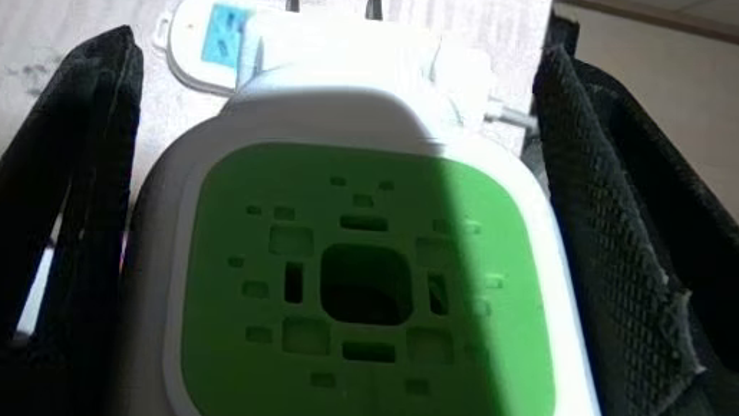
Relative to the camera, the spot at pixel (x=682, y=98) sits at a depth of 1.39 m.
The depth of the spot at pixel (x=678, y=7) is 1.27 m.
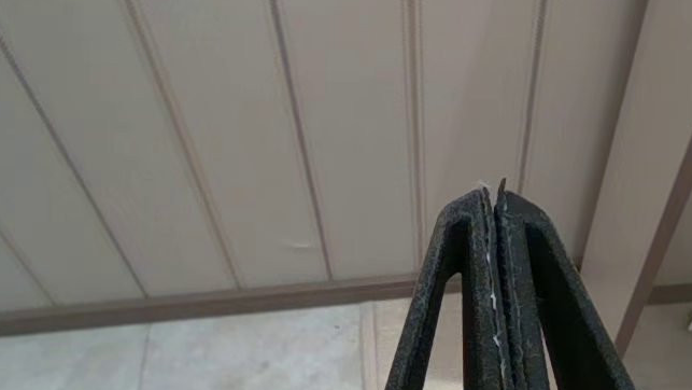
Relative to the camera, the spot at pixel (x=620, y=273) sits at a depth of 0.76 m.
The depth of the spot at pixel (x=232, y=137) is 0.78 m.
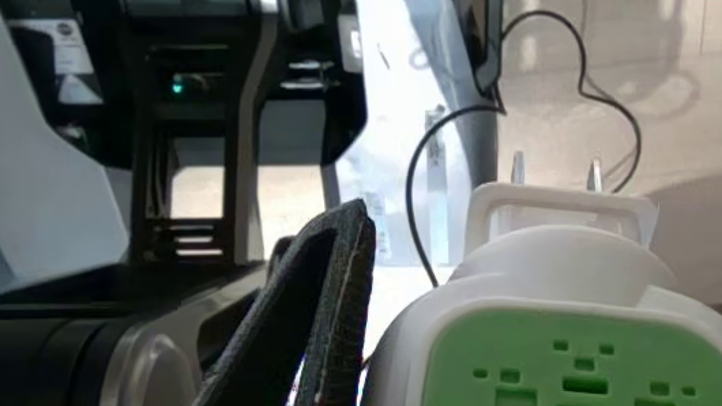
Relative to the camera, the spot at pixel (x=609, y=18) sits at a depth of 1.12 m.
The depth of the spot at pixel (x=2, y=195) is 1.11 m.
